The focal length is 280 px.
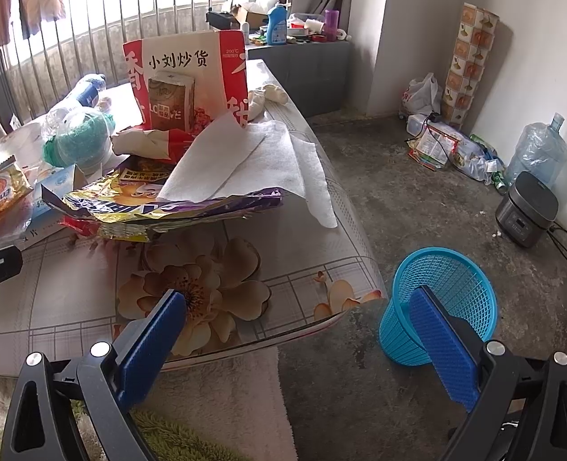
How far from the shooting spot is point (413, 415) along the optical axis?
0.480 meters

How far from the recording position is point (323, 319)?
17.3cm

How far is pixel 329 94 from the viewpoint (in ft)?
4.261

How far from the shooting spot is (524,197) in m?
0.705

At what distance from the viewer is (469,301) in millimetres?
517

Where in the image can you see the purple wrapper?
[163, 201]

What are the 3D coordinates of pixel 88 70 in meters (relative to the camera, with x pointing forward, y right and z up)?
(1.587, -1.690, 1.318)

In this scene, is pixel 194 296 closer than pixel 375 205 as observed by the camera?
Yes

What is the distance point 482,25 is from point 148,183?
154.2cm

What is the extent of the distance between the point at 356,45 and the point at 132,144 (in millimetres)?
1426

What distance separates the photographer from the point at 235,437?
0.149 m

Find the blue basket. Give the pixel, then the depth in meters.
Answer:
(441,277), 0.572 meters

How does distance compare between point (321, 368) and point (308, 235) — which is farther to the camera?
point (321, 368)

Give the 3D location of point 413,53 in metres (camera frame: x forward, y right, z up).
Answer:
(1.136, 0.698, 0.949)

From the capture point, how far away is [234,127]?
0.892 ft

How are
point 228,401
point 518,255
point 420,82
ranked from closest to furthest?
point 228,401 < point 518,255 < point 420,82

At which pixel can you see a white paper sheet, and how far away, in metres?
(253, 161), 0.242 metres

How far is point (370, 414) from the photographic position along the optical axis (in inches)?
19.47

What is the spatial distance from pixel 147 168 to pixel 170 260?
116 millimetres

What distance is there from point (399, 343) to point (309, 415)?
0.250 m
